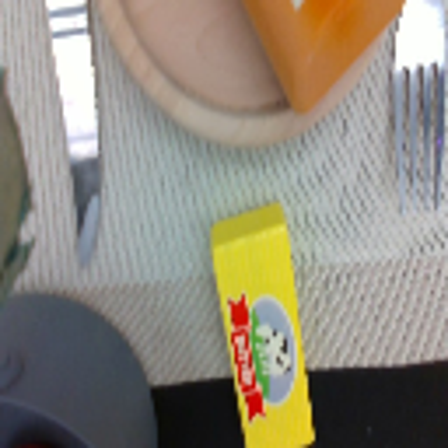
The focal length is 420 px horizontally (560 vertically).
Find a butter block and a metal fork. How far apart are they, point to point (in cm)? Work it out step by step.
Butter block: pixel (253, 274), depth: about 18.8 cm
Metal fork: pixel (421, 36), depth: about 17.6 cm
Difference in the image plane: about 10.0 cm
Depth difference = 18.8 - 17.6 = 1.2 cm
Total distance = sqrt(difference in the image plane^2 + depth difference^2) = sqrt(10.0^2 + 1.2^2) = 10.1 cm
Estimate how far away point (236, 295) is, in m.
0.191
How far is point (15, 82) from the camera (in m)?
0.187
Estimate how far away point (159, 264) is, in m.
0.206
